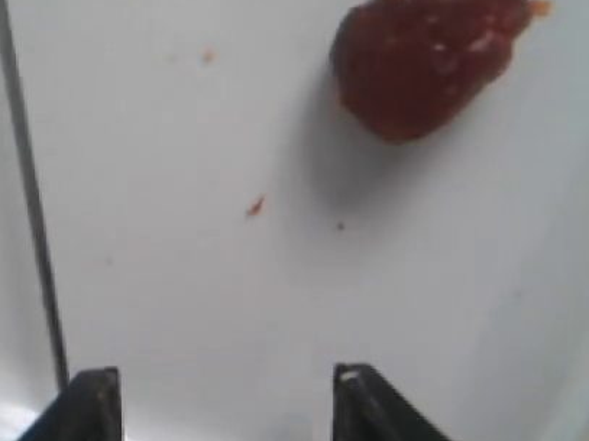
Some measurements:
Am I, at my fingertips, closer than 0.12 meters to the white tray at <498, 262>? Yes
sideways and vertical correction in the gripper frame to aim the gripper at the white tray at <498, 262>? 0.049 meters right and 0.021 meters up
